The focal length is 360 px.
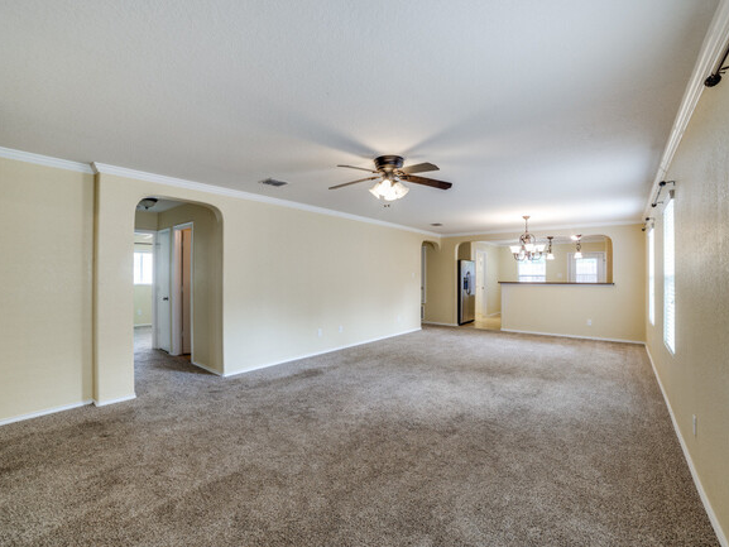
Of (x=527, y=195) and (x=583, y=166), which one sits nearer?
(x=583, y=166)

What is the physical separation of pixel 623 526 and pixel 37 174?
16.7ft

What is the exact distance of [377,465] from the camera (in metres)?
2.48

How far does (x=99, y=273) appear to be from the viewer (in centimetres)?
349

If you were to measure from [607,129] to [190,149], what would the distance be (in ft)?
11.1

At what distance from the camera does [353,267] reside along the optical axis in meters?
6.53

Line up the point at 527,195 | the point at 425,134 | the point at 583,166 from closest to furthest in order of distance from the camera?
1. the point at 425,134
2. the point at 583,166
3. the point at 527,195

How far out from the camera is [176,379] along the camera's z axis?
174 inches

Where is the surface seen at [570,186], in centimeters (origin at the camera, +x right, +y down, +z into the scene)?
(251, -106, 446)

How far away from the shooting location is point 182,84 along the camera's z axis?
205 centimetres

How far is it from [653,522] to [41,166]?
525cm

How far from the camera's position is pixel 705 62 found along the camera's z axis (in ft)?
5.95

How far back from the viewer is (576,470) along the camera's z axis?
2.43 metres

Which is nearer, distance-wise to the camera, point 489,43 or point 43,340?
point 489,43

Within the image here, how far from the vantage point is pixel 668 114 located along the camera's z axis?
2486 mm

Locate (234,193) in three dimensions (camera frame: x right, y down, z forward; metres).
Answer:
(-1.69, -1.03, 4.61)

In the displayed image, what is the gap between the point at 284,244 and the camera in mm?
5274

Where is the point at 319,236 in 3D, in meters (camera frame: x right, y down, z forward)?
(-0.75, -0.59, 5.83)

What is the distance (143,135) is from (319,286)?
11.3ft

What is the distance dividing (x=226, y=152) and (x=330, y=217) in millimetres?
2931

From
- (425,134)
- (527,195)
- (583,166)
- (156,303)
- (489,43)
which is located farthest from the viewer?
(156,303)

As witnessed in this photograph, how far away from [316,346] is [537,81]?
4.73 m

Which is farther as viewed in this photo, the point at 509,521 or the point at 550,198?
the point at 550,198
